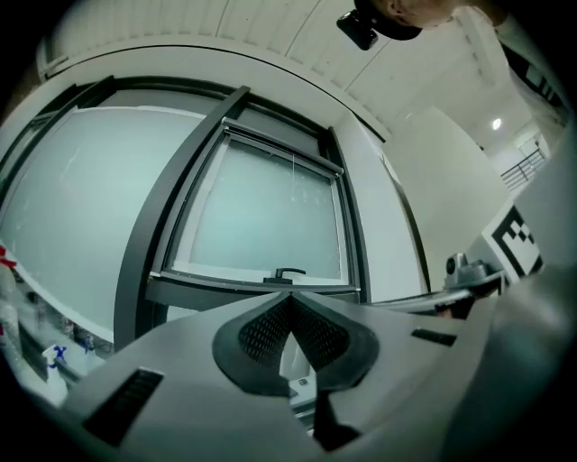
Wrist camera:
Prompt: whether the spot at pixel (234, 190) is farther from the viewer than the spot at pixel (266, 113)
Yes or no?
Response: No.

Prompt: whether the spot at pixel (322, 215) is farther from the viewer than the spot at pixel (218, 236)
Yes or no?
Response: Yes.

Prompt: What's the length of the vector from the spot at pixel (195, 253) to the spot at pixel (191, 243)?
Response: Roughly 38 millimetres.

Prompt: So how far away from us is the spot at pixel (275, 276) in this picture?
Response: Roughly 499 millimetres.

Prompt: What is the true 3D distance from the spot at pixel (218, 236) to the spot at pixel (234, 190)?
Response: Roughly 226 millimetres.

